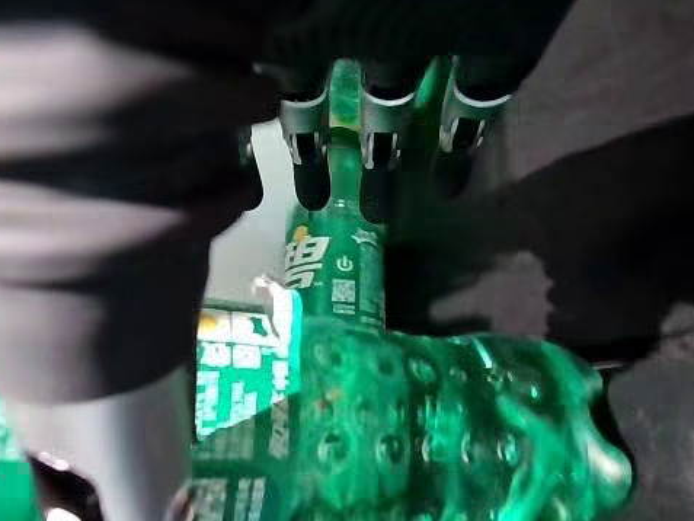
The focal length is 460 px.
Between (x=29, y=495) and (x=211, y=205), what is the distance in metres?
0.083

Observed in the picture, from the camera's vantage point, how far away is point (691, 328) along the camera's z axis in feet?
0.550

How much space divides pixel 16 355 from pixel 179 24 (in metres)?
0.045

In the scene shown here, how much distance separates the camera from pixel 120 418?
0.211 feet

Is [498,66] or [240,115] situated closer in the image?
[240,115]

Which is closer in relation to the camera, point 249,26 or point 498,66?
point 249,26

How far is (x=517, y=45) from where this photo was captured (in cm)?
8.5

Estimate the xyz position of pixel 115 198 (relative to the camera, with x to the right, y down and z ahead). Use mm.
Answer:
(-25, -7, 49)

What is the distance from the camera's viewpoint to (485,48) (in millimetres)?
84

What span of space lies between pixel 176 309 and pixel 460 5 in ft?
0.198

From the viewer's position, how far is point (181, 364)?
68 millimetres

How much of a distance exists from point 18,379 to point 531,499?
15.1 centimetres

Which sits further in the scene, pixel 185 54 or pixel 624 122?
pixel 624 122

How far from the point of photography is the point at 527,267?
233mm

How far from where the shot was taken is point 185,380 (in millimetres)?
71

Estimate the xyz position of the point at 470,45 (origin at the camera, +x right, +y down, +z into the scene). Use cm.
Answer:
(2.0, -3.5, 8.3)

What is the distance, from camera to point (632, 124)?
19.5 centimetres

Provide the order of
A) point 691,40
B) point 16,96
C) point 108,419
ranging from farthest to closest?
point 691,40 > point 108,419 > point 16,96

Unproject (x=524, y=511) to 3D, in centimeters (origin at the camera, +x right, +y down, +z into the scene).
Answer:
(5.7, 8.1, 14.7)

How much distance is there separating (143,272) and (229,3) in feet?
0.101

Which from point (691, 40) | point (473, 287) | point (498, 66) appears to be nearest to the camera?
point (498, 66)

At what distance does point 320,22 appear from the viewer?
0.069 meters

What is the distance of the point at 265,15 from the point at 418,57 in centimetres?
3.5
